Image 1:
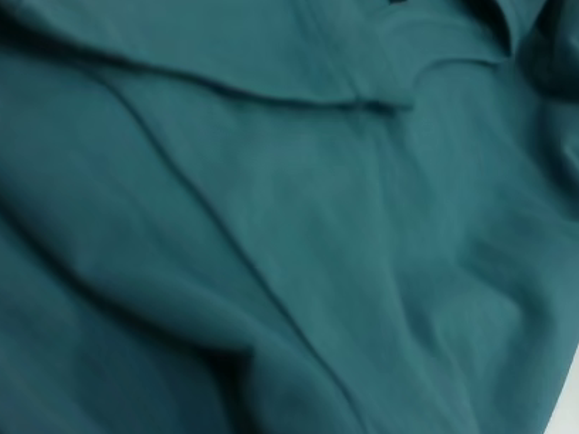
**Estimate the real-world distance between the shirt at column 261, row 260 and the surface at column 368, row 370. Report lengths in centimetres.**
4.4cm.

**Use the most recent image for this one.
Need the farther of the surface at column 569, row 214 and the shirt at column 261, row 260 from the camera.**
The surface at column 569, row 214.

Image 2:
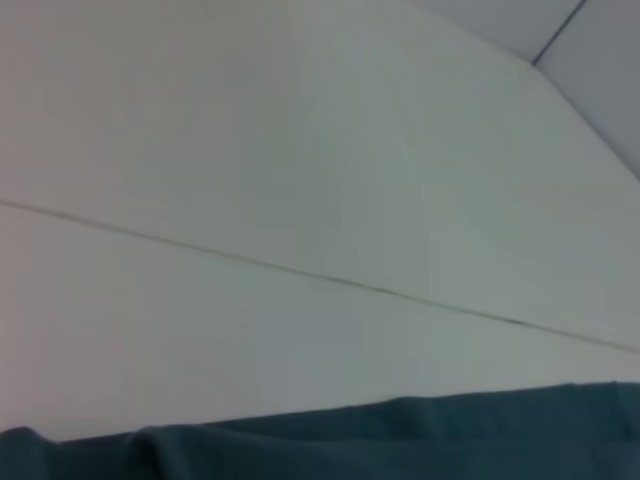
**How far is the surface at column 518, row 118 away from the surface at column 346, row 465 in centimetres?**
67.1cm.

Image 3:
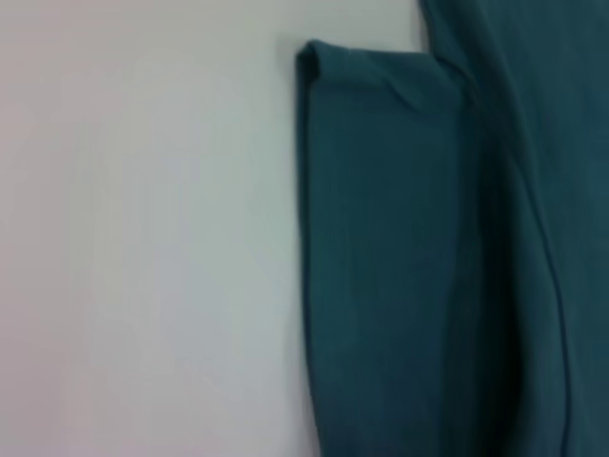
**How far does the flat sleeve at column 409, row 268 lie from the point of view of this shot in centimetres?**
22.6cm.

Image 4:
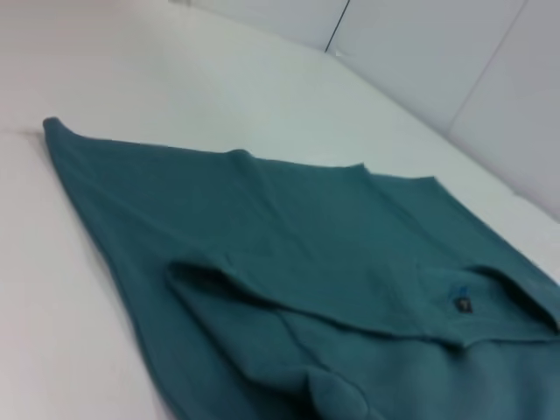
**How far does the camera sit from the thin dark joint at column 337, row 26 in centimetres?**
128.2cm.

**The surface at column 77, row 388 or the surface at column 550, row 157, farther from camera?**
The surface at column 550, row 157.

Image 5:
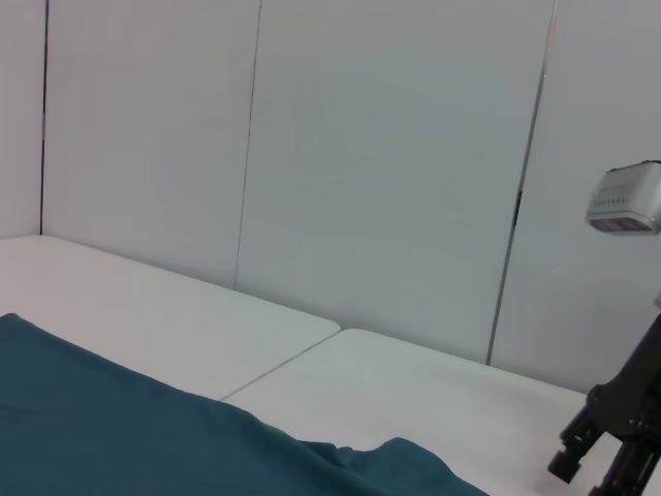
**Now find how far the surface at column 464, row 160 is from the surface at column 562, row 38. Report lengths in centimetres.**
17.3cm.

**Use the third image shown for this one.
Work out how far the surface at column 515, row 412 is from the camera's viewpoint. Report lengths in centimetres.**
21.9cm.

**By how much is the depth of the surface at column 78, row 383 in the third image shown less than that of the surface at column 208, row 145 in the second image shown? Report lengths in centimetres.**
30.4cm.

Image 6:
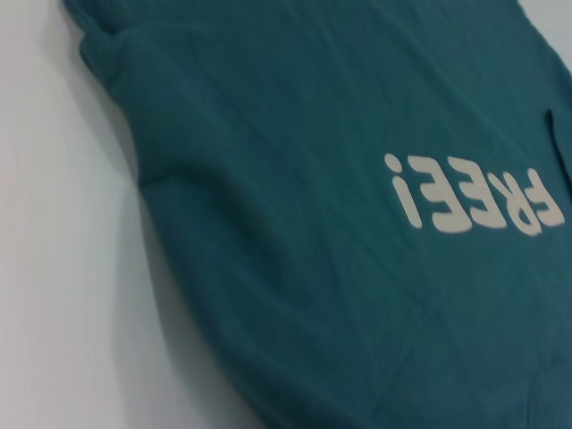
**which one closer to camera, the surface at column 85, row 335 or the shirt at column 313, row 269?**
The surface at column 85, row 335.

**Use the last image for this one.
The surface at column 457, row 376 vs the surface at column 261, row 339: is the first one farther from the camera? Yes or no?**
Yes.

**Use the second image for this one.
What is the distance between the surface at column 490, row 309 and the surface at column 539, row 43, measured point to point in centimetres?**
75.5cm.

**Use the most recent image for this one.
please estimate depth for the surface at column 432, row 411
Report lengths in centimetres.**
24.1cm.

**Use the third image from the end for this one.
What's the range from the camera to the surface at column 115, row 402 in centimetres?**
24.4cm.

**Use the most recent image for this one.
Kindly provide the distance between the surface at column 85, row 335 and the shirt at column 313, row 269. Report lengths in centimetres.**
10.0cm.

